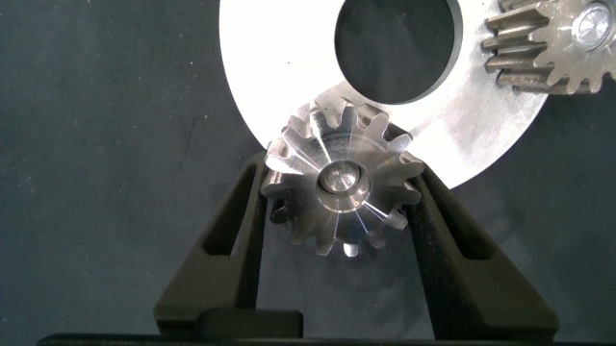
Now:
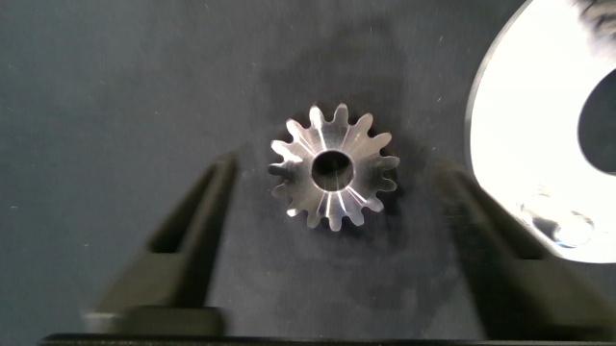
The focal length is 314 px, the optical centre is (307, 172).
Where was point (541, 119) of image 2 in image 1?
[303, 64]
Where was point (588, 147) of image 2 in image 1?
[371, 83]
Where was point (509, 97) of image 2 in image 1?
[262, 47]
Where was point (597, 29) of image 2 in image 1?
out of view
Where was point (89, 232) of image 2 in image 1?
out of view
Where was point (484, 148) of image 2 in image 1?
[257, 106]
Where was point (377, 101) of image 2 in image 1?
[136, 80]
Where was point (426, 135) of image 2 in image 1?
[201, 106]
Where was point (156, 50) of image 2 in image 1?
out of view
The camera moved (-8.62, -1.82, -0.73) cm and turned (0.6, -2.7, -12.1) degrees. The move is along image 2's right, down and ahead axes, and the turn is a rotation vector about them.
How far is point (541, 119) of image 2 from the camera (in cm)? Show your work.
In image 1: (303, 64)
Lens distortion: small
With the camera's turn undone = (303, 64) rotated by (-0.6, 2.7, 12.1) degrees = (340, 71)
Disparity in x = 340 - 541 = -201 px
Pixels from centre = 340 - 307 = 33 px
Depth = (focal length * move right - pixels from centre * move ahead) / disparity = (314 * (-8.62) - 33 * (-0.73)) / (-201) = (-2706.68 - (-24.09)) / (-201) = -2682.59 / (-201) = 13.3 cm
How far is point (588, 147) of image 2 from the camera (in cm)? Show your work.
In image 1: (371, 83)
Lens distortion: small
With the camera's turn undone = (371, 83) rotated by (-0.6, 2.7, 12.1) degrees = (403, 103)
Disparity in x = 403 - 588 = -185 px
Pixels from centre = 403 - 307 = 96 px
Depth = (focal length * move right - pixels from centre * move ahead) / disparity = (314 * (-8.62) - 96 * (-0.73)) / (-185) = (-2706.68 - (-70.08)) / (-185) = -2636.6 / (-185) = 14.3 cm
